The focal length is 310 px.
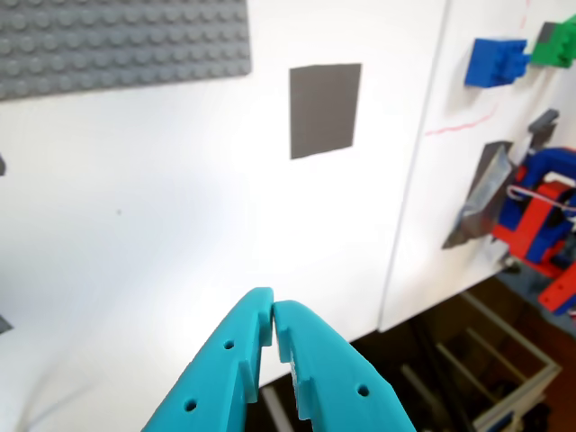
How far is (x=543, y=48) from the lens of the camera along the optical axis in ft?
0.701

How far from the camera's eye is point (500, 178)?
0.279 m

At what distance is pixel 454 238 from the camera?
0.978ft

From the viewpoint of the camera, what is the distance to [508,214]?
302 mm

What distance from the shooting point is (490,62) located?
18.6 cm

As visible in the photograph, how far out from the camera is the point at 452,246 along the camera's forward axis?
12.06 inches

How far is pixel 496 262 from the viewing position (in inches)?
14.36

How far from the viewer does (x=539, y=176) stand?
10.96 inches

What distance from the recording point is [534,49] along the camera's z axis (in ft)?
0.710
